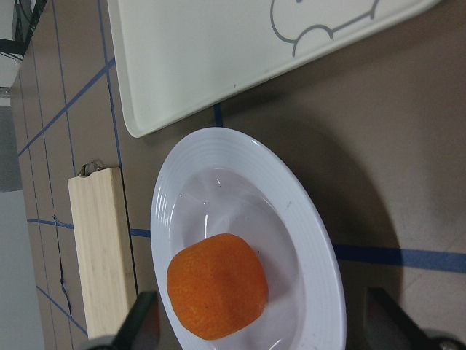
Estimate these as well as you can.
The alignment correction needed for the plate located at (320, 248) in the gripper's own frame is 3.5 cm to the right and 1.5 cm up.
Along the tool axis, the plate located at (320, 248) sits beyond the tool tip by 2.7 cm.
